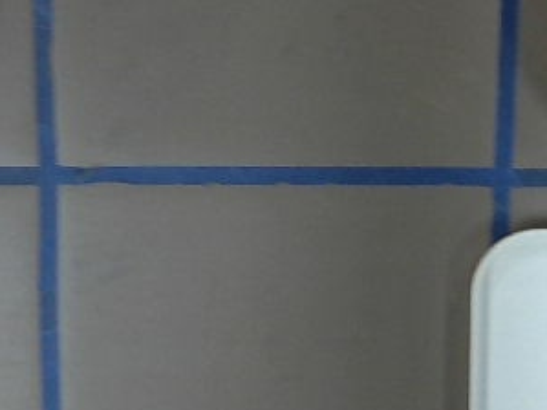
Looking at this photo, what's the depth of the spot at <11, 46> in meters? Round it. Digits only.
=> 0.44
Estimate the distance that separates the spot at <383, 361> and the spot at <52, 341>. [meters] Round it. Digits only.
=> 0.18
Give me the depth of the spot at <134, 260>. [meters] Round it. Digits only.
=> 0.46
